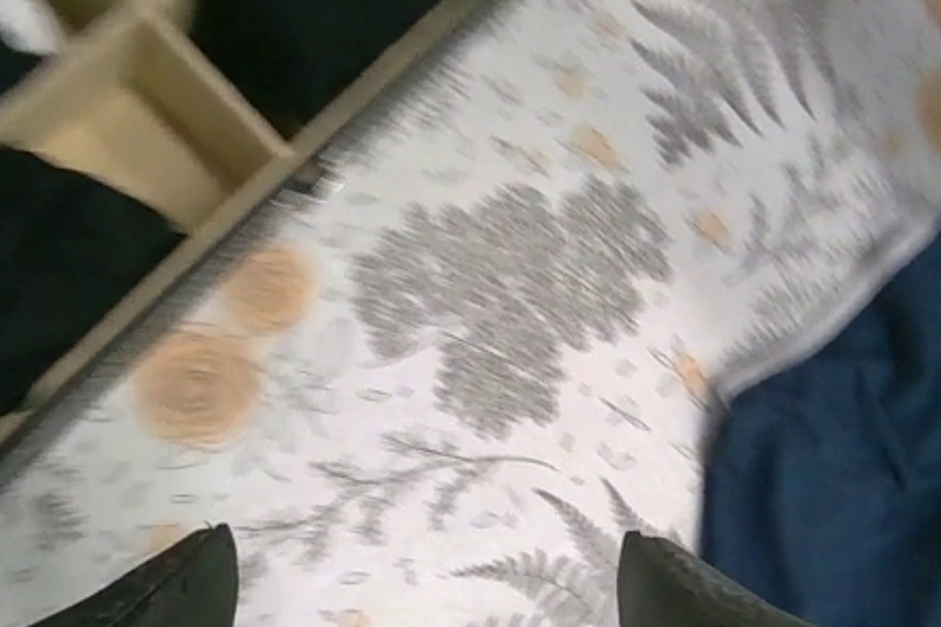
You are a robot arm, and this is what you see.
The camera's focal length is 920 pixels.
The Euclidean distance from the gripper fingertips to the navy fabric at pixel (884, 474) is 29.1 cm.
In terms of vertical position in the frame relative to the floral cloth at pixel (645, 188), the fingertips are further down.
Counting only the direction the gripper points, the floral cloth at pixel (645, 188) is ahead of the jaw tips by 22.8 cm.
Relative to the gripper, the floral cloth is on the right.
